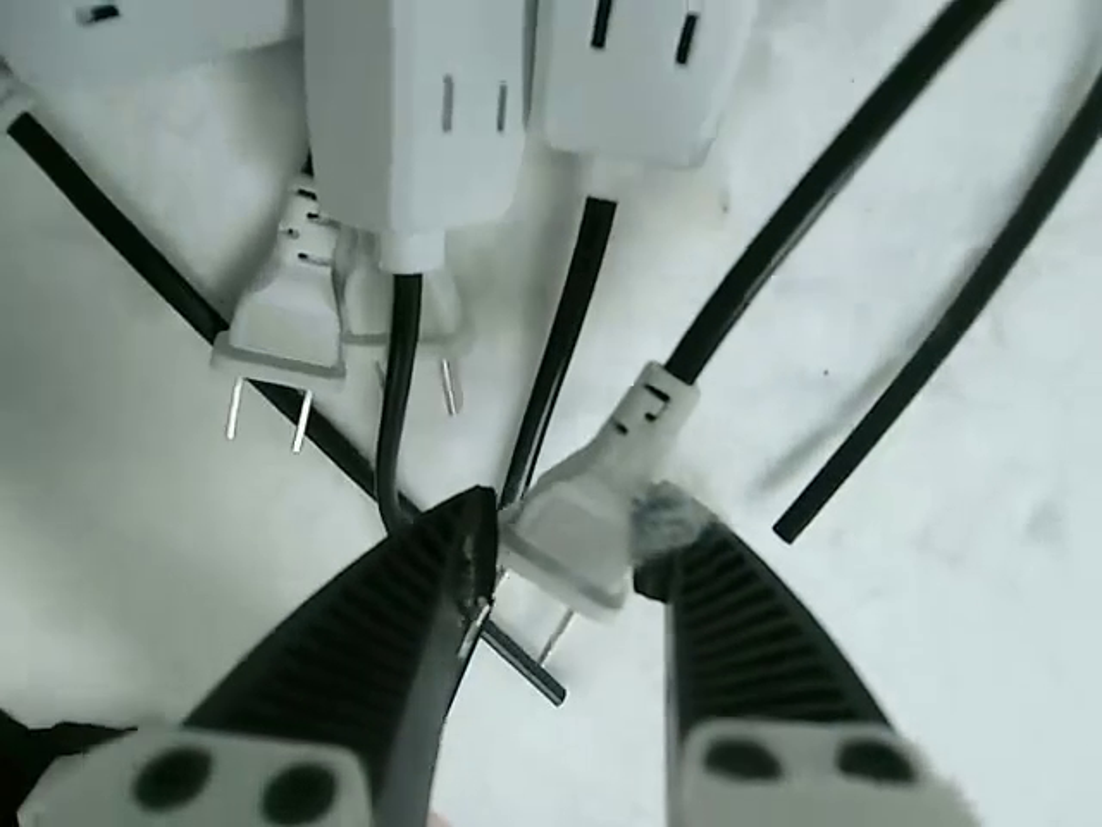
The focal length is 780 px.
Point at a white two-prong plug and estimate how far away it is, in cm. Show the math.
Pixel: (281, 340)
Edges: (241, 296), (341, 345)
Span in pixels = √((341 - 241)² + (345 - 296)²) = 111 px
Physical span ≈ 1.9 cm
Depth = focal length × physical span / span in pixels = 780 × 1.9 / 111 = 13.4 cm
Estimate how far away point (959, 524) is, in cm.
16.9
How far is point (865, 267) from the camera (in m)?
0.14
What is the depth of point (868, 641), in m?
0.19
